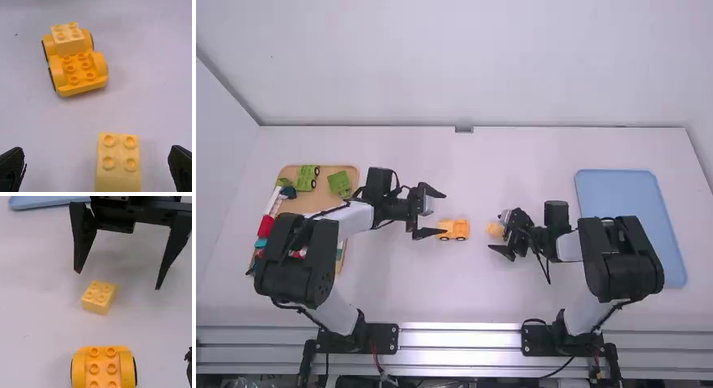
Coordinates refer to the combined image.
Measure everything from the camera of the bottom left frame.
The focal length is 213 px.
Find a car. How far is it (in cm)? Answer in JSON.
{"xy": [103, 371], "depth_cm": 19.2}
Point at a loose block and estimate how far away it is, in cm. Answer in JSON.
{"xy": [100, 297], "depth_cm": 25.8}
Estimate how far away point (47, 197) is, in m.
0.514
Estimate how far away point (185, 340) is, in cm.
22.8
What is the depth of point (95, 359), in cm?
19.9
